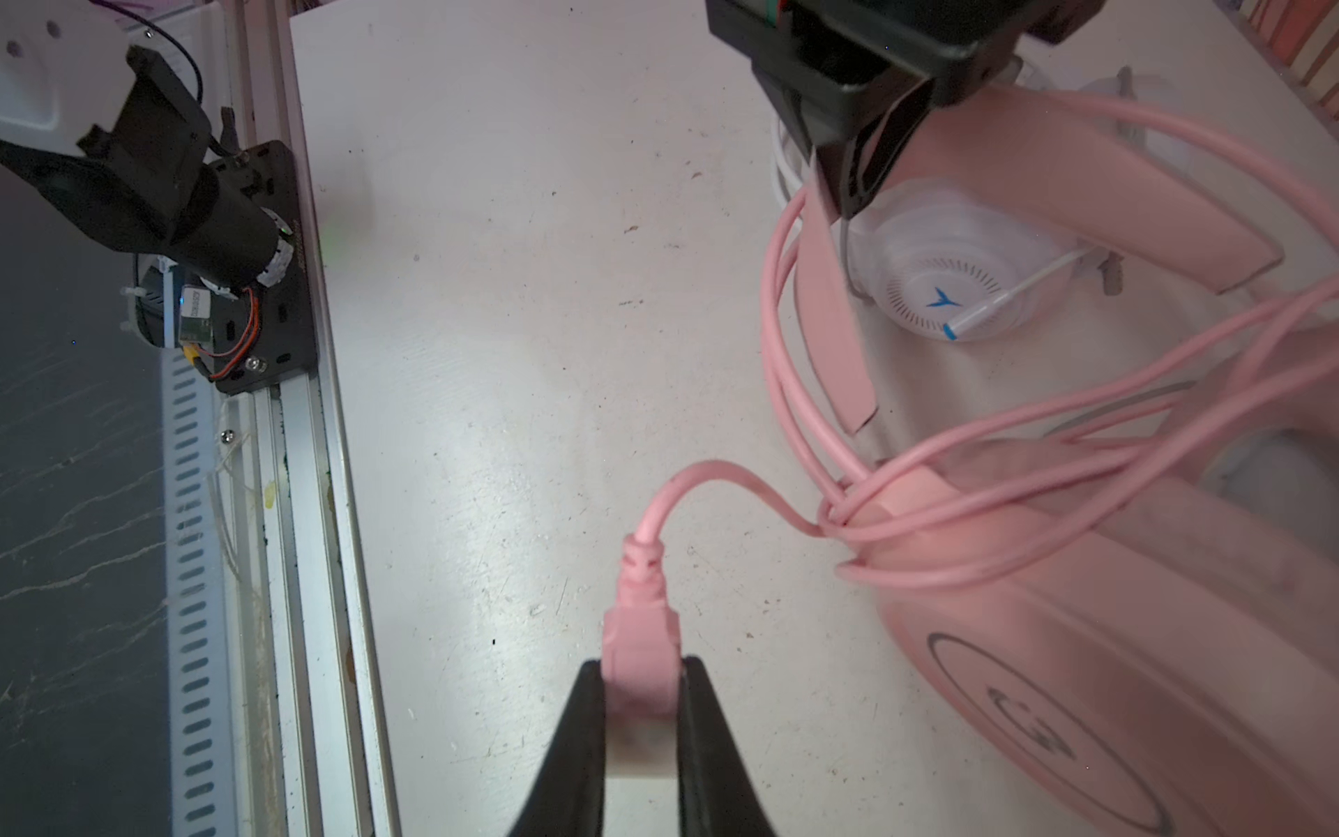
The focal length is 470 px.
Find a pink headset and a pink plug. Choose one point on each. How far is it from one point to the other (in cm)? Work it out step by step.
Pink headset: at (1113, 617), depth: about 8.8 cm
Pink plug: at (639, 660), depth: about 8.8 cm
Offset across the image: about 8.9 cm
Depth offset = 8.8 - 8.8 = 0.0 cm
Total distance = sqrt(offset across the image^2 + depth offset^2) = sqrt(8.9^2 + 0.0^2) = 8.9 cm
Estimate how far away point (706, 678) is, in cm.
8.6
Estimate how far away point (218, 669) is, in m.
0.29
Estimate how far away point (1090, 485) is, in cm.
10.2
